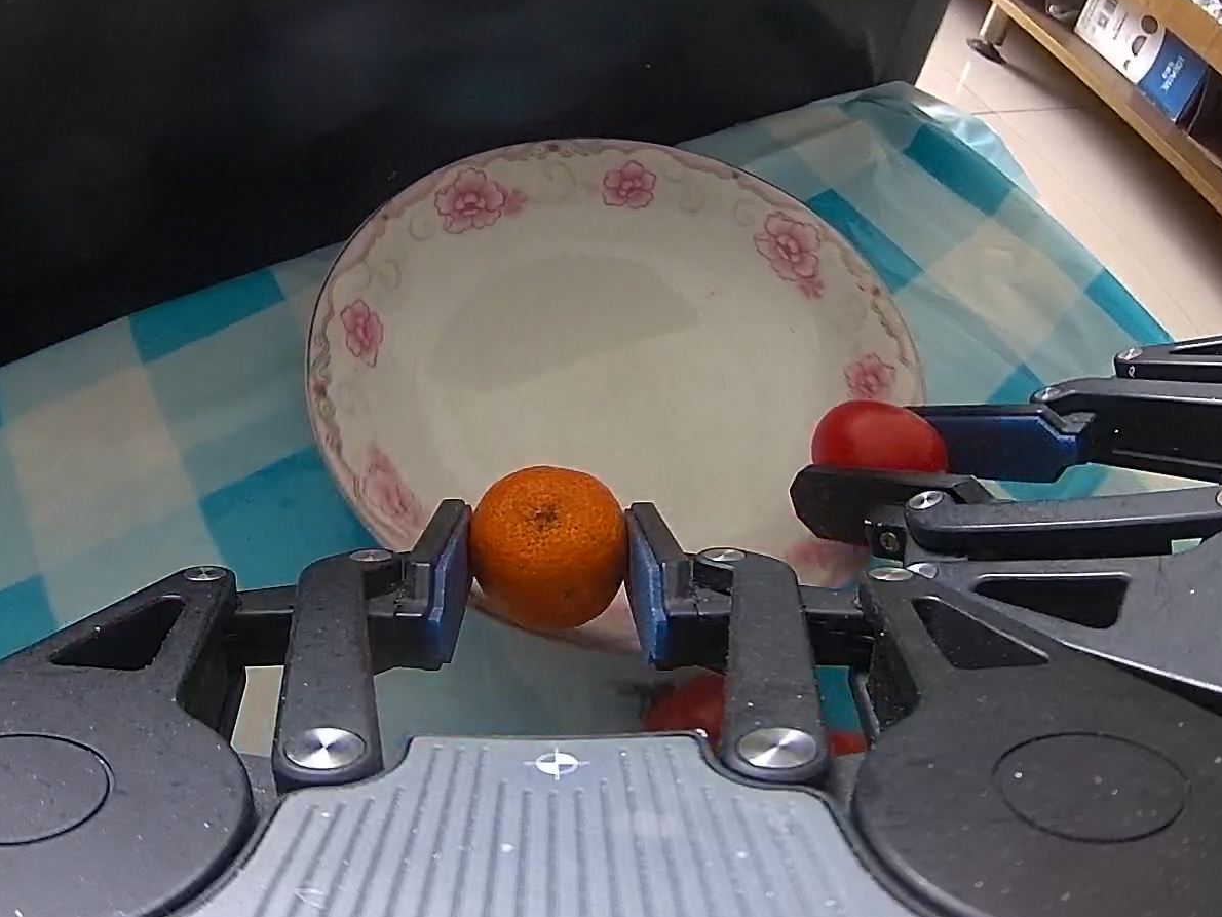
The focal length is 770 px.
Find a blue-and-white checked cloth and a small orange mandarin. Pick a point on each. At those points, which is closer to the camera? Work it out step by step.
Blue-and-white checked cloth: pixel (45, 432), depth ≈ 20.5 cm
Small orange mandarin: pixel (548, 547), depth ≈ 12.9 cm
Comparison: 12.9 < 20.5
Closer: small orange mandarin
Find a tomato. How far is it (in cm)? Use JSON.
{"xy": [877, 437], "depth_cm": 16.7}
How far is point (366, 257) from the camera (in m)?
0.227
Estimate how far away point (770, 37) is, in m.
0.298
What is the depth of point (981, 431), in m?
0.161
